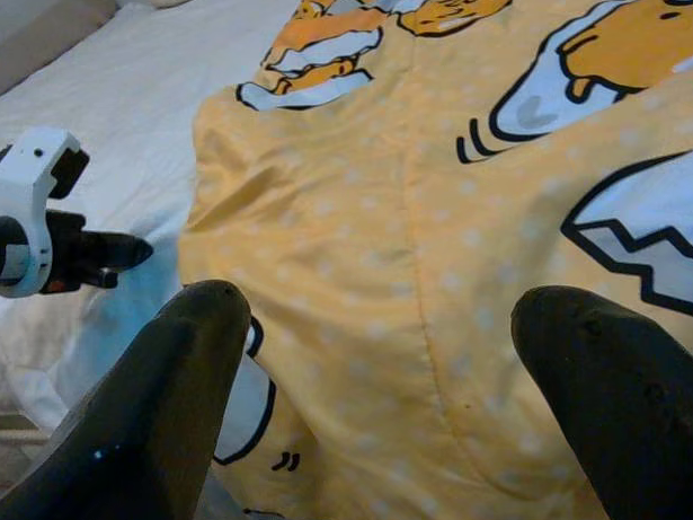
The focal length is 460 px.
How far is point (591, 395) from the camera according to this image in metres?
0.076

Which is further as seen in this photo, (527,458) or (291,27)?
(291,27)

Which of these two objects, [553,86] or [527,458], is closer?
[527,458]

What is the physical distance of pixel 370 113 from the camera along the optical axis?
380mm

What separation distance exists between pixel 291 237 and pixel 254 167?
0.255 feet

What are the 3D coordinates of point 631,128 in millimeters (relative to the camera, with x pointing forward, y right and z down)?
(264, 167, -77)

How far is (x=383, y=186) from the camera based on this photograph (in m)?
0.302

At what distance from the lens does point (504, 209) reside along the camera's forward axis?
258mm

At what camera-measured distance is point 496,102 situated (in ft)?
1.078

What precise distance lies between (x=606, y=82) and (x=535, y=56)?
0.073m

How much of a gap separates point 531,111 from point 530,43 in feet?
0.351

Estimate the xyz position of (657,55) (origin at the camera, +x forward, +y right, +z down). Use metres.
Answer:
(0.302, 0.207, -0.136)

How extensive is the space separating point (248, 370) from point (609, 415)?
9.82 inches

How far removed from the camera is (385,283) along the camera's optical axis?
10.22 inches

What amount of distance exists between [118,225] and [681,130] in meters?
0.452

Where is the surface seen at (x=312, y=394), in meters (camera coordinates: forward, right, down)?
(0.268, -0.020, 0.079)

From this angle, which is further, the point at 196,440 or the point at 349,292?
the point at 349,292

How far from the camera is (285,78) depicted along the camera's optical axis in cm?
51.7

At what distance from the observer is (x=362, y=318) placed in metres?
0.259

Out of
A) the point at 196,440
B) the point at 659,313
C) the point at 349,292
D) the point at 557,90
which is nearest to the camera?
the point at 196,440

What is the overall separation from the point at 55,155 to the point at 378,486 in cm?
29.8

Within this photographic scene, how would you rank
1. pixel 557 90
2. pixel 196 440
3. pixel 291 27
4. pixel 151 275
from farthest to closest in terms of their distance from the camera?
1. pixel 291 27
2. pixel 151 275
3. pixel 557 90
4. pixel 196 440

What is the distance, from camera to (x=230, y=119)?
40.2 cm
